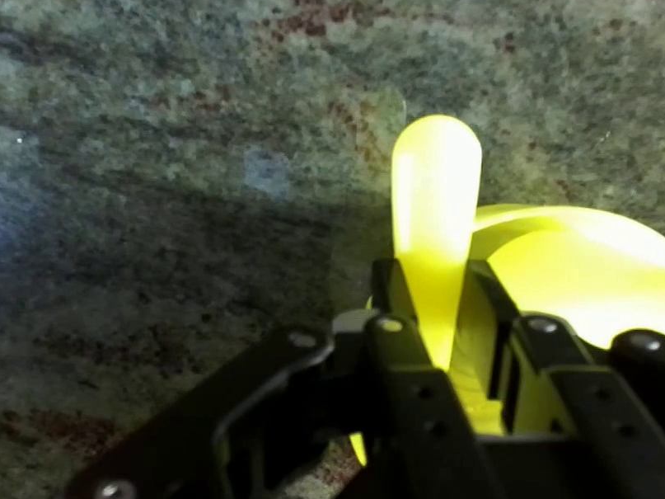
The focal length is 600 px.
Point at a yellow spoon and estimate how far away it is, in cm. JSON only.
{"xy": [437, 154], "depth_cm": 15.6}
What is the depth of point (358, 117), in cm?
20.8
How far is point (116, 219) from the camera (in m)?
0.216
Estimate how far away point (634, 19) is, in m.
0.201
